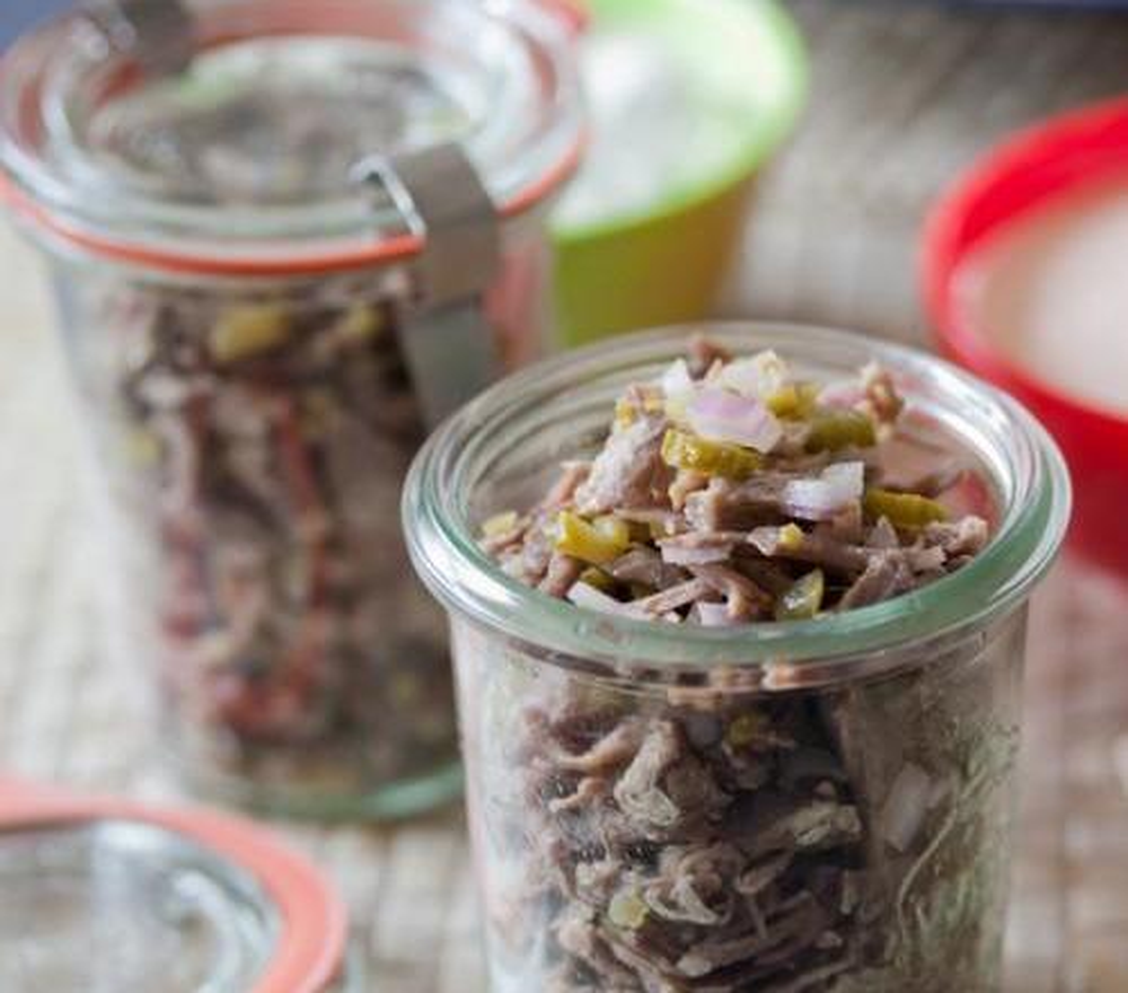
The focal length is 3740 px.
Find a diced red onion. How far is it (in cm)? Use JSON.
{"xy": [734, 420], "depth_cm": 43.1}
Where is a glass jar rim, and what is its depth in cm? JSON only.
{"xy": [761, 639], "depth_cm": 41.0}
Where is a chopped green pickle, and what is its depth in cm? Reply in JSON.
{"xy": [709, 457], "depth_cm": 42.6}
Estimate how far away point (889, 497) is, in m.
0.434
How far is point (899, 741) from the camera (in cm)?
42.4
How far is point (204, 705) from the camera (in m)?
0.547
